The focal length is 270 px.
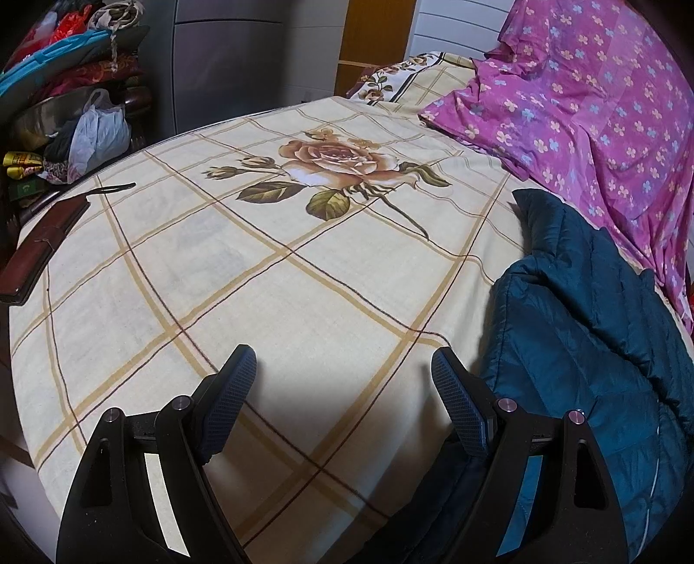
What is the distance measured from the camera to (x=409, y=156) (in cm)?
37.1

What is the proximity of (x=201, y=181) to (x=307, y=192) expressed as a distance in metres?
0.12

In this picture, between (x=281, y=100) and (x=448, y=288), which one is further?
(x=281, y=100)

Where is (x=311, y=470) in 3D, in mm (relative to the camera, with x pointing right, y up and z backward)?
(-15, -83, -98)

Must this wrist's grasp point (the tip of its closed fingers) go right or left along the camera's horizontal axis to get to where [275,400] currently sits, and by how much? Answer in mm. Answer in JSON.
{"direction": "left", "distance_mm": 33}

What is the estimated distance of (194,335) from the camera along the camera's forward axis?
0.440 feet

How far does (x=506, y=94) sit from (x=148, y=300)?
2.654 feet

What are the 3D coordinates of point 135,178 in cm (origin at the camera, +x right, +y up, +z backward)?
(-26.7, 13.4, -24.4)

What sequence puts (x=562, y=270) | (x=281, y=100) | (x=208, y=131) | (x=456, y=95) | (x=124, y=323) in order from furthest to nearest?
(x=281, y=100)
(x=456, y=95)
(x=208, y=131)
(x=562, y=270)
(x=124, y=323)

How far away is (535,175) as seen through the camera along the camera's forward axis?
486mm

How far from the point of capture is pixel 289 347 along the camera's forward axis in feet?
0.46

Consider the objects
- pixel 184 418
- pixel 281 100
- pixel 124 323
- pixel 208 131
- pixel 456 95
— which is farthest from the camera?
pixel 281 100

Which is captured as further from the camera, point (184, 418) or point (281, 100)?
point (281, 100)

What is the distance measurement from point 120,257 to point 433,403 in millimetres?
246

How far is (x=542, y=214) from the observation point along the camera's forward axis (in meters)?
0.23

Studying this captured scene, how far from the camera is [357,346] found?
0.15 meters

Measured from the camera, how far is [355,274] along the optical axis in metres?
0.18

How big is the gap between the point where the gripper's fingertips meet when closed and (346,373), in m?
0.01

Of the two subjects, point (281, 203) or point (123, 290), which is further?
point (281, 203)

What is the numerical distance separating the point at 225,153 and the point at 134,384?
30.7 cm

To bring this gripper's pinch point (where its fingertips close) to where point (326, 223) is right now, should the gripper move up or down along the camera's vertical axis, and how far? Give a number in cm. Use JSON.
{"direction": "up", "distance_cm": 8.6}

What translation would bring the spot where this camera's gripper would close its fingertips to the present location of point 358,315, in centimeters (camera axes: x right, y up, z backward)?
(0.9, 1.6, -3.1)

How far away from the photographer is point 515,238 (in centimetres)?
26.3

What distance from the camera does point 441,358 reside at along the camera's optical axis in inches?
4.06

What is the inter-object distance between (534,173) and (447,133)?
0.24 meters

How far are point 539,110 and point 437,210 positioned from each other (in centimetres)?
58.8

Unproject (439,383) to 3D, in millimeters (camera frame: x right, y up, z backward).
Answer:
(41, -43, -105)
